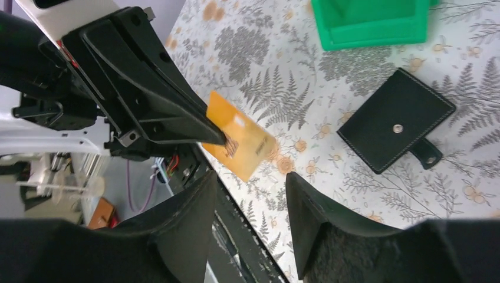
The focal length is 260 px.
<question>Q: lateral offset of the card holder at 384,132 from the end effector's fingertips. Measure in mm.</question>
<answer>right: 152 mm</answer>
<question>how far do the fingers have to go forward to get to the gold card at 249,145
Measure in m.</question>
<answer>about 0.035 m</answer>
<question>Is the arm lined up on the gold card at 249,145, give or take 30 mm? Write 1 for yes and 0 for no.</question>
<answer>1</answer>
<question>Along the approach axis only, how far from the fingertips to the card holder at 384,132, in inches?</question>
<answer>about 4.5 in</answer>
